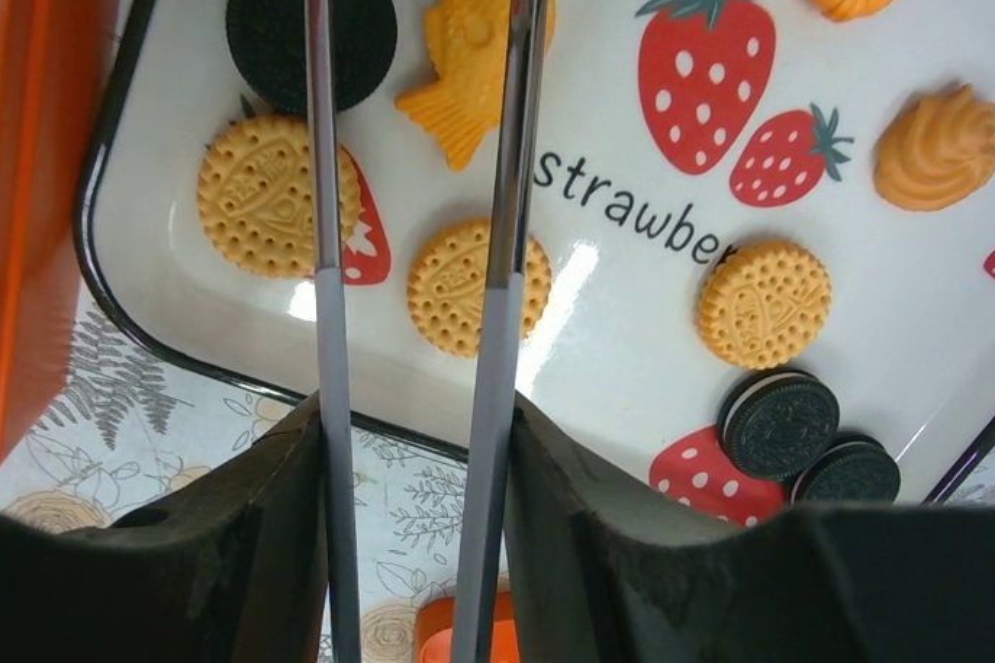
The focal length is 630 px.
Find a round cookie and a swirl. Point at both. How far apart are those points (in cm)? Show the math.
Round cookie: at (453, 257), depth ~ 20.1 cm
Swirl: at (943, 141), depth ~ 20.4 cm
Difference in the image plane ~ 16.7 cm
Depth difference = 20.4 - 20.1 = 0.3 cm
Distance = sqrt(difference in the image plane**2 + depth difference**2) = sqrt(16.7**2 + 0.3**2) = 16.7 cm
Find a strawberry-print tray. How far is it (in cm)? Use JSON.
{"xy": [679, 97], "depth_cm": 20.2}
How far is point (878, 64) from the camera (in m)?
0.205
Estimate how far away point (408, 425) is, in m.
0.238
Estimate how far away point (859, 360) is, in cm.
25.1
